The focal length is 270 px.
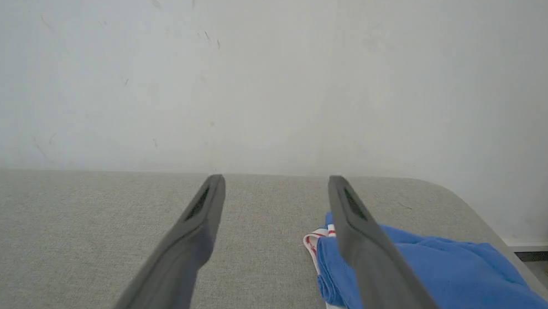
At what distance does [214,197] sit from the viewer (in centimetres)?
9.4

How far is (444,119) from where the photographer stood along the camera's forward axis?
530 millimetres

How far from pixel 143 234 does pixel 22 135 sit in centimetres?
49.0

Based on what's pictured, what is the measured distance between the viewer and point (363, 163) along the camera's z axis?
1.904 feet

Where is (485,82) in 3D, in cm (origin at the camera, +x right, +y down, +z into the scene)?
(39.3, -13.4, 49.6)

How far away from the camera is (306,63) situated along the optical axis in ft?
1.622

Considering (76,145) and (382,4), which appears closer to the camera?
(382,4)

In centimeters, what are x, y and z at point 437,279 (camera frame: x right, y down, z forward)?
(14.7, 11.2, 23.4)

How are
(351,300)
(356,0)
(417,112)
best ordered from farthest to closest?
1. (417,112)
2. (356,0)
3. (351,300)

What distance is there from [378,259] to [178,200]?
35.5cm

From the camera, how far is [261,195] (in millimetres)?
402

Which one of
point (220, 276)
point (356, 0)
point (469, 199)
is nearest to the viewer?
point (220, 276)

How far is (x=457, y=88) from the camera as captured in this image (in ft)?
1.651

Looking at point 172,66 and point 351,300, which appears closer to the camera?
point 351,300

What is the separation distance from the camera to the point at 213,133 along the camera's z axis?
0.561 metres

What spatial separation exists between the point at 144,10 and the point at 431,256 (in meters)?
0.542

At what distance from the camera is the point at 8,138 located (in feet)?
1.924

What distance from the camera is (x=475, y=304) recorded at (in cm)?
22.3

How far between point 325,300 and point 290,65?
39.1cm

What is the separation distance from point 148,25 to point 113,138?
243mm

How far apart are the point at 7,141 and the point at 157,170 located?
33.4 cm

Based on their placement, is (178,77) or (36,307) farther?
(178,77)

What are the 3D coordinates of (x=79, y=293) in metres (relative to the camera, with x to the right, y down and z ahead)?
(-0.178, 0.127, 0.240)
